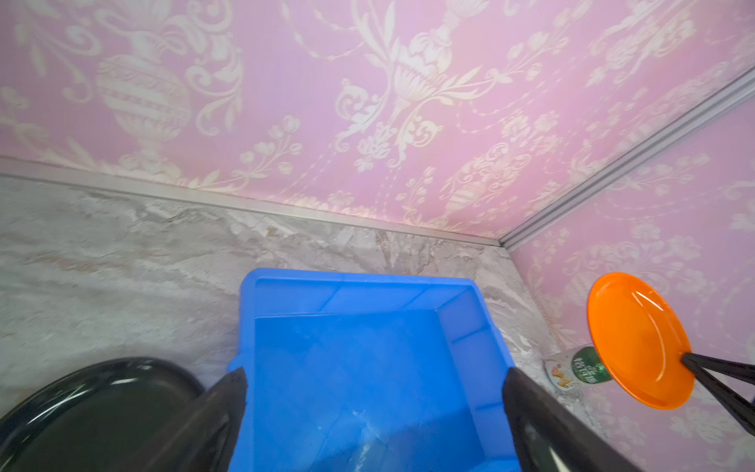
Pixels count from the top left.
### Could you tell me the side and height adjustment to line the gripper up with the black plate at (80, 426)?
Left by 23.9 cm / down by 14.2 cm

### How far is the black plate at (80, 426) beyond where the jaws currently end, along the gripper axis?
6.8 cm

### Which way to the orange plate at (641, 341) from the tool tip, left or right?
Right

### Along the line the hand is pointing, how far ahead of the fingertips does the orange plate at (641, 341) lie?
17.6 cm

### How far must the jaws travel forward to reach the level of the blue plastic bin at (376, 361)?
19.8 cm

